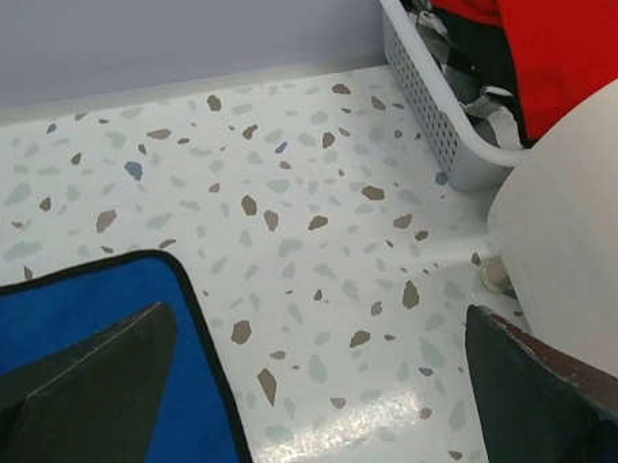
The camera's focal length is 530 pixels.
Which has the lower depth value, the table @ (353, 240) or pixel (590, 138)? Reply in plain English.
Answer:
Should be pixel (590, 138).
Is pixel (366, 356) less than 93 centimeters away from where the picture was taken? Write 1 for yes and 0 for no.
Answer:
1
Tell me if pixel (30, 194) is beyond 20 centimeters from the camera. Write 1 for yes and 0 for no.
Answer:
1
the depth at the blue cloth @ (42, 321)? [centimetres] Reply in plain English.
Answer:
Maybe 38.7 centimeters.
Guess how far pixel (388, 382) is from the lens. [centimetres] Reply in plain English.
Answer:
I'd estimate 39.6 centimeters.
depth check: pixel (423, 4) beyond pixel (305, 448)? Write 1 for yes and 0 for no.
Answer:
1
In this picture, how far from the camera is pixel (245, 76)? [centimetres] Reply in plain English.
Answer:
Roughly 53.2 centimeters from the viewpoint.
